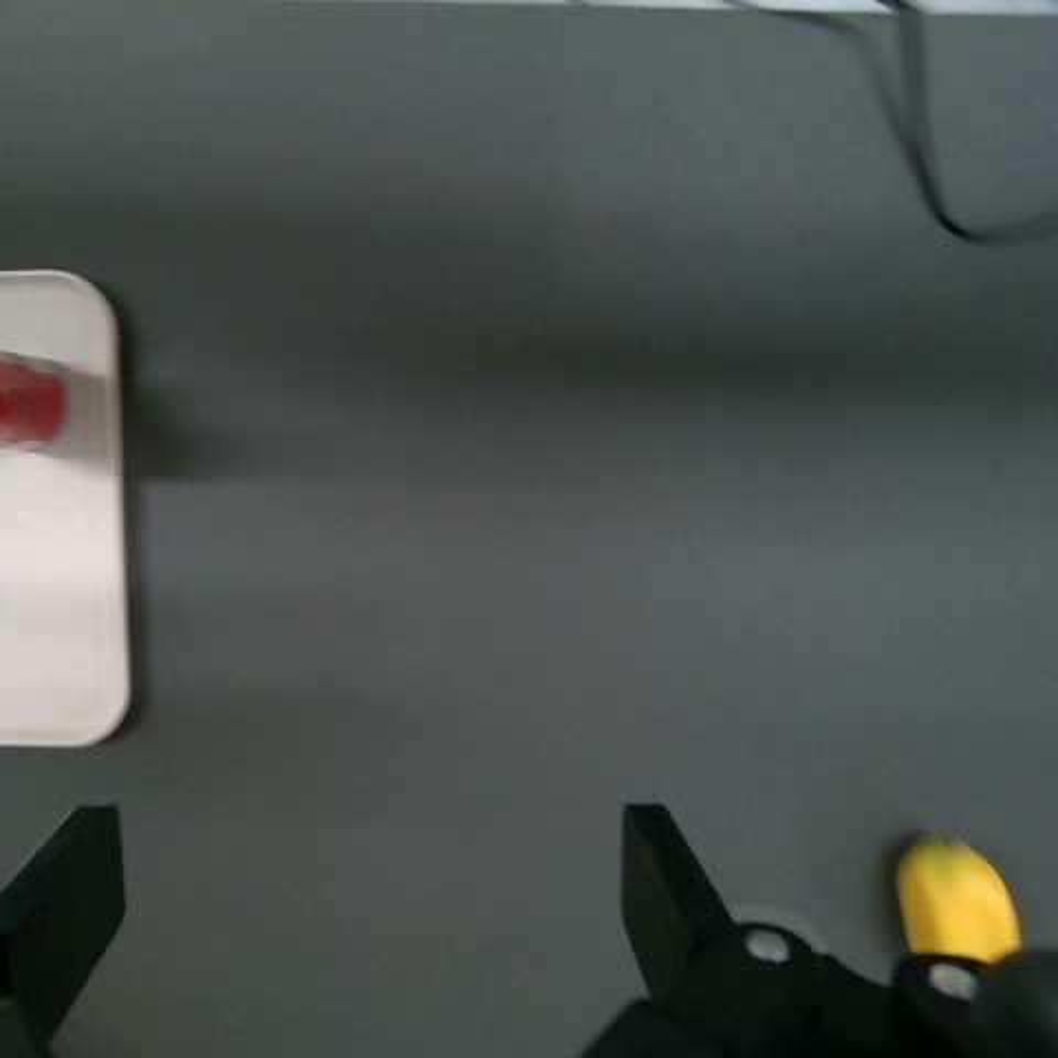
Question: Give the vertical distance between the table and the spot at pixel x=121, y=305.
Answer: 0.0 centimetres.

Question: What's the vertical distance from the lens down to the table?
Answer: 47.6 centimetres.

